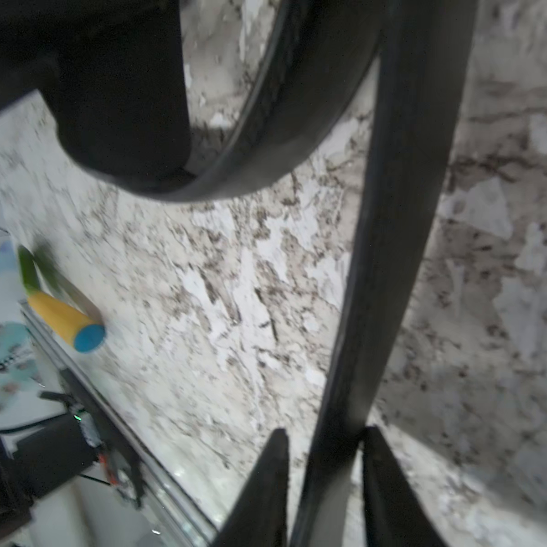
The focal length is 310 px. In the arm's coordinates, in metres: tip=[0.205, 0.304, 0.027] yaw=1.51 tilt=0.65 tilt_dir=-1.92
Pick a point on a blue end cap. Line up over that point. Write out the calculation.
Blue end cap: pixel (91, 335)
Where the gripper would land: (318, 446)
Error right in the picture ≈ -0.253 m
Error up in the picture ≈ -0.050 m (as if seen from straight overhead; perspective puts the point's pixel above the landing spot)
Picture right, in the arm's axes = (cos(yaw), sin(yaw)) = (cos(1.51), sin(1.51)) = (0.061, 0.998)
Picture up, in the arm's axes = (-sin(yaw), cos(yaw)) = (-0.998, 0.061)
Move = error right × picture right + error up × picture up = -0.253 × (0.061, 0.998) + (-0.050) × (-0.998, 0.061) = (0.034, -0.256) m
Target = tip + move = (0.205, 0.304) + (0.034, -0.256) = (0.239, 0.048) m
Distance to move = √(0.034² + (-0.256)²) = 0.258 m
Already lined up (within 0.02 m)? 0.258 ≥ 0.02, so no
